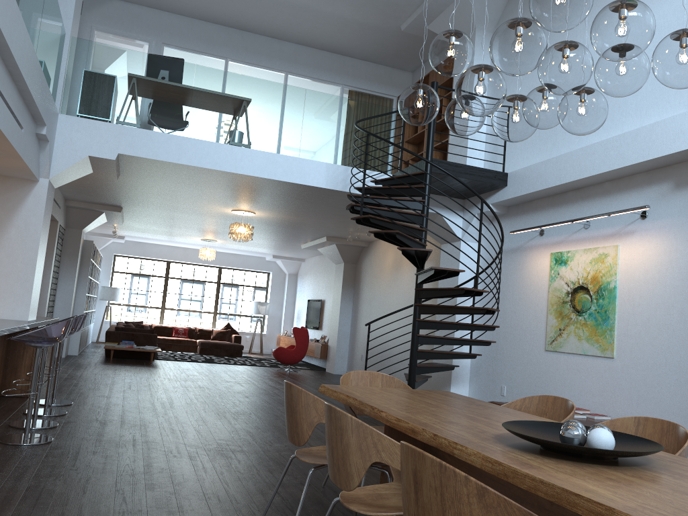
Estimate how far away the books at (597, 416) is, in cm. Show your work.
Edges: (586, 415), (610, 419)
Physical size ≈ 24.7 cm
Apparent size = sqrt((610 - 586)^2 + (419 - 415)^2) = 24 px
Focal length ≈ 600 px
Depth = focal length * physical size / apparent size = 600 * 24.7 / 24 = 617.5 cm
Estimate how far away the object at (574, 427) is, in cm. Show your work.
Edges: (560, 430), (586, 430)
Physical size ≈ 10.6 cm
Apparent size = 586 - 560 = 26 px
Depth = focal length * physical size / apparent size = 600 * 10.6 / 26 = 244.6 cm
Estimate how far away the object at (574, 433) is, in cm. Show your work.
Edges: (559, 435), (586, 435)
Physical size ≈ 10.6 cm
Apparent size = 586 - 559 = 27 px
Depth = focal length * physical size / apparent size = 600 * 10.6 / 27 = 235.6 cm
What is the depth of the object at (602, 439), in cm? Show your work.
Edges: (586, 440), (615, 440)
Physical size ≈ 11.0 cm
Apparent size = 615 - 586 = 29 px
Depth = focal length * physical size / apparent size = 600 * 11.0 / 29 = 227.6 cm
